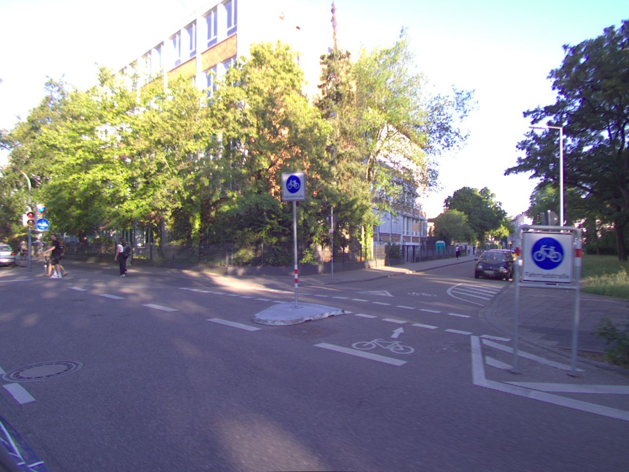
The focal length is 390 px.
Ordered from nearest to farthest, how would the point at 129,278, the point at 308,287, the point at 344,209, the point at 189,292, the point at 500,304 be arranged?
the point at 500,304, the point at 189,292, the point at 308,287, the point at 129,278, the point at 344,209

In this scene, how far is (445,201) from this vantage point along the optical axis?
77.1 meters

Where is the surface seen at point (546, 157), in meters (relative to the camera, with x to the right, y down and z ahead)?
(16.54, -5.41, 27.96)

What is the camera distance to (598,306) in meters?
10.0

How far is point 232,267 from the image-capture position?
18.0 metres

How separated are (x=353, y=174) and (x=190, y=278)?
12.2 metres

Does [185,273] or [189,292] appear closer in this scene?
[189,292]

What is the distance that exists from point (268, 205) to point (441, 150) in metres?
15.8

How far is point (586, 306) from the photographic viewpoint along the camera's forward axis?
991cm

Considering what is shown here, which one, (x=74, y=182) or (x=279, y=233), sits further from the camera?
(x=74, y=182)

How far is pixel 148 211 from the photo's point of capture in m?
20.9

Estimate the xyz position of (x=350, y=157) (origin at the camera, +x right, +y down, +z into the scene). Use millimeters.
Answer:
(2169, -4577, 23530)

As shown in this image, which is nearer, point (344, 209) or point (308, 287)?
point (308, 287)

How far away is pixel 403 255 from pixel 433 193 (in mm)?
5349

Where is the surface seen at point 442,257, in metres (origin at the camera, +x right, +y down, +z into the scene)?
(14.65, 2.32, 44.78)

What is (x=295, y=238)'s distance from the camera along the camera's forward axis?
18218 mm

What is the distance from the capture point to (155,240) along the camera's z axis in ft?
104

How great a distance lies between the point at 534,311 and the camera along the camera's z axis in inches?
368

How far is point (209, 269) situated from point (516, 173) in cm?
2477

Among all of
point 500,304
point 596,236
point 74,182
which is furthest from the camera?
point 596,236

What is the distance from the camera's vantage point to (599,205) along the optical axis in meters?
26.6

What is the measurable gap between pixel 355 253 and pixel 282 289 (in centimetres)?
1271

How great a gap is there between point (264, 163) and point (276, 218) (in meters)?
2.47
